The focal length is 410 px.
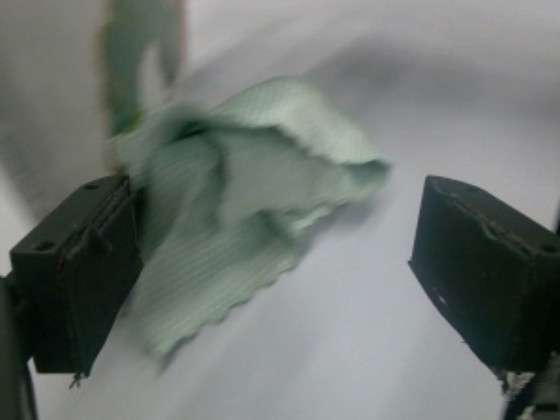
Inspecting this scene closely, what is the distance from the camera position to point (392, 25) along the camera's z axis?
1.084 ft

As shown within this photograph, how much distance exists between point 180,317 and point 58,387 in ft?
0.16

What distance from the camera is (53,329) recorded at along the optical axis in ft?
0.23

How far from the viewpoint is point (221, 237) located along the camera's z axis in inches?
6.67

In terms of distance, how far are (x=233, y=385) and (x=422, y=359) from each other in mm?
78

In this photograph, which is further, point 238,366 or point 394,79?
point 394,79

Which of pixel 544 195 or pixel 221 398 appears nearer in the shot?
pixel 221 398

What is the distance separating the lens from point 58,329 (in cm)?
6.9

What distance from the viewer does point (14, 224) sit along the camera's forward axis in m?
0.17

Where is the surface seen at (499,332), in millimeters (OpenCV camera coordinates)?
(40, 23, 78)

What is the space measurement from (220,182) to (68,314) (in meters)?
0.10

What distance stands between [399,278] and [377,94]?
135 millimetres

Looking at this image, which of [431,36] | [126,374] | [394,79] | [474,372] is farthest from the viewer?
[431,36]

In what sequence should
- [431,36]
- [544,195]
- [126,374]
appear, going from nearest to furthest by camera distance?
[126,374] < [544,195] < [431,36]

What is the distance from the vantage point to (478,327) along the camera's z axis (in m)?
0.08

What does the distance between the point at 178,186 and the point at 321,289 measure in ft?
0.25

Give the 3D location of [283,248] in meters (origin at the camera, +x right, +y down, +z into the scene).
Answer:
(0.001, 0.017, 0.186)

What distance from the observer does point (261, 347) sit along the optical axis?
162 millimetres

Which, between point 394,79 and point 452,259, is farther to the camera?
point 394,79

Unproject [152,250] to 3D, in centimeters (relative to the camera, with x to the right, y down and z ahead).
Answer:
(-5.0, 1.6, 15.6)

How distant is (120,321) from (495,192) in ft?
0.67

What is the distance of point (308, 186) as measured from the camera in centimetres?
18.4

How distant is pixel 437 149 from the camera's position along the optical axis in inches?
9.78
